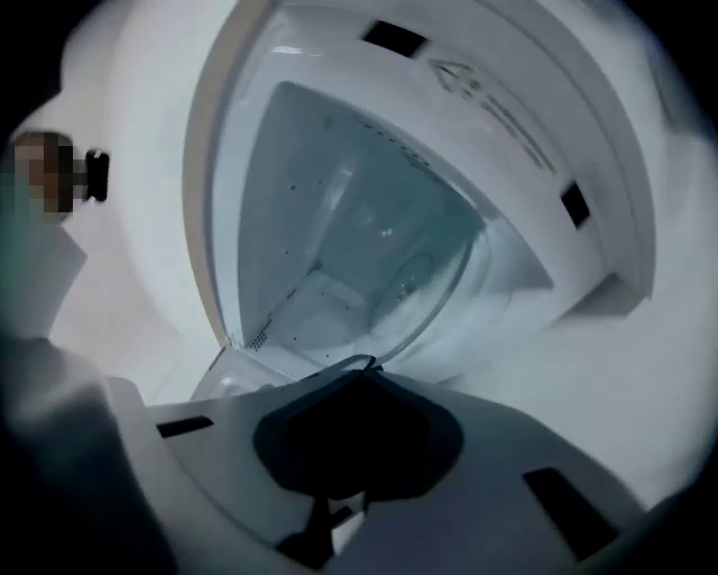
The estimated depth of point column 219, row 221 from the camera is 8.8 cm.
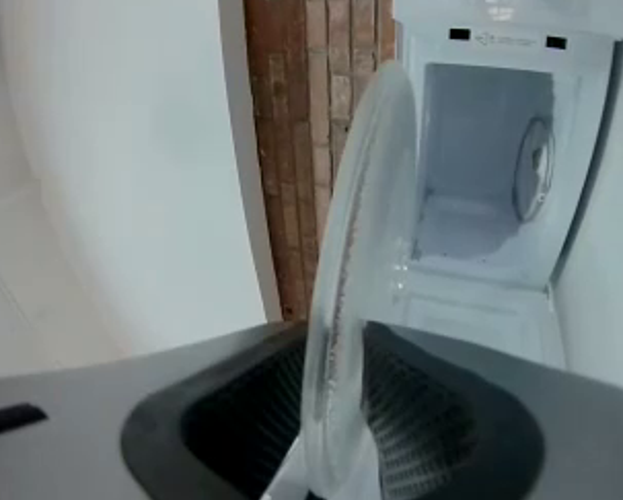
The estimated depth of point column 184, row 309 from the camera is 135.9 cm.
